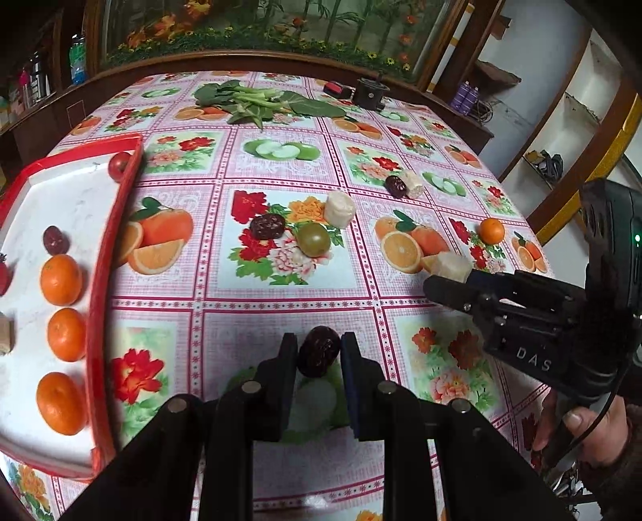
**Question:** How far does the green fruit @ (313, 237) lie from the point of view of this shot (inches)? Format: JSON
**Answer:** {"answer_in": 6.6}

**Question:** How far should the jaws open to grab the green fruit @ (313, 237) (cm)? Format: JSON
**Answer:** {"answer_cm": 2.2}

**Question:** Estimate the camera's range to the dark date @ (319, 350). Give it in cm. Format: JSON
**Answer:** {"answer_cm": 11.2}

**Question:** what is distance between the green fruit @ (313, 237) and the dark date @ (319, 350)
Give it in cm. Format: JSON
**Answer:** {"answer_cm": 8.3}

